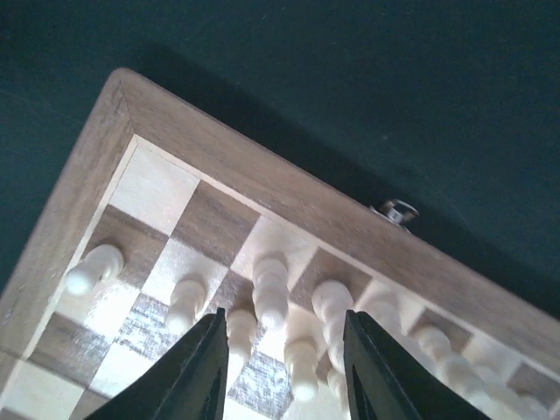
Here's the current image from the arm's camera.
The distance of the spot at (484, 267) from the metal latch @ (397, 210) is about 68 mm.
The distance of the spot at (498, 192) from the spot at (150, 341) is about 193 mm.
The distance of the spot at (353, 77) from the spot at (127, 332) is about 164 mm.
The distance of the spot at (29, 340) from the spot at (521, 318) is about 239 mm.
